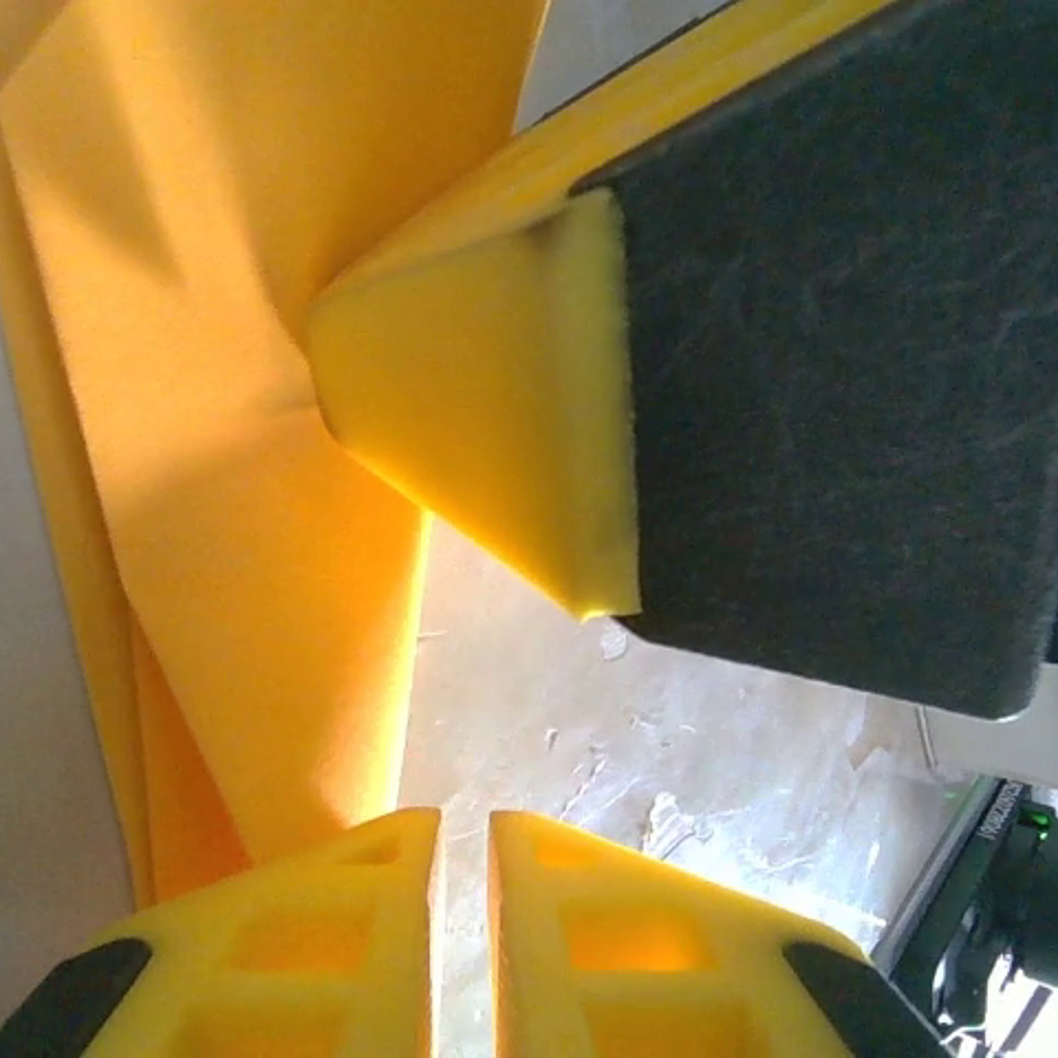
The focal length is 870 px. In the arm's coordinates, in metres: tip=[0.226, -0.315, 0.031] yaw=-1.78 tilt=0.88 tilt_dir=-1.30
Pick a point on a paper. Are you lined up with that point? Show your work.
Paper: pixel (190, 441)
Spot straight below the gripper: (367, 810)
Offset right in the picture ≈ -0.022 m
Offset up in the picture ≈ 0.043 m
Picture right, in the arm's axes = (cos(yaw), sin(yaw)) = (cos(-1.78), sin(-1.78)) = (-0.208, -0.978)
Picture up, in the arm's axes = (-sin(yaw), cos(yaw)) = (0.978, -0.208)
Move = offset right × picture right + offset up × picture up = -0.022 × (-0.208, -0.978) + 0.043 × (0.978, -0.208) = (0.047, 0.013) m
New position = tip + move = (0.226, -0.315) + (0.047, 0.013) = (0.273, -0.302) m
Distance to move = √(0.047² + 0.013²) = 0.049 m
Lined up (within 0.02 m)? 0.049 ≥ 0.02, so no
